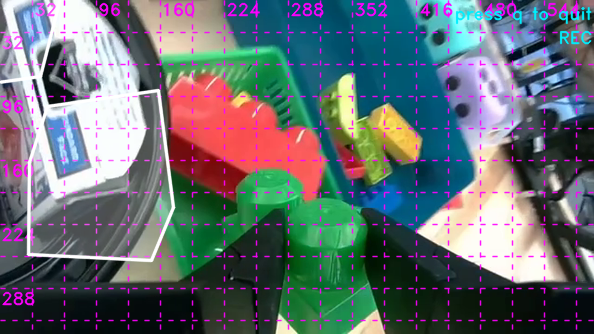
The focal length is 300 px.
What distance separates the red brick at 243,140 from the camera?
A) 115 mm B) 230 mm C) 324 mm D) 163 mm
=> D
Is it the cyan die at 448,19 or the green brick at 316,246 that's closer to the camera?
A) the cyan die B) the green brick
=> B
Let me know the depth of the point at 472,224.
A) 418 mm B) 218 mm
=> A
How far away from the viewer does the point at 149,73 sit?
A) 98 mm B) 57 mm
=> A
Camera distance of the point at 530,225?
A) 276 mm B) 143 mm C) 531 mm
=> C
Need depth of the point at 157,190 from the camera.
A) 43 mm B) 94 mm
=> B
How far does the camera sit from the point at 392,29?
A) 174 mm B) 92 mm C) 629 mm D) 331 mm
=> D
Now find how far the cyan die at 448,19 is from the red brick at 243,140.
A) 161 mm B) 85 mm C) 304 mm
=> C
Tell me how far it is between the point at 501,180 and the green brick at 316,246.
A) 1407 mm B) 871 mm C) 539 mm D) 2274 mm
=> C
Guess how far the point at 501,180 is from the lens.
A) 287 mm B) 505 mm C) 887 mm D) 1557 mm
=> B
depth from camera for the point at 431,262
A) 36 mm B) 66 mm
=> B
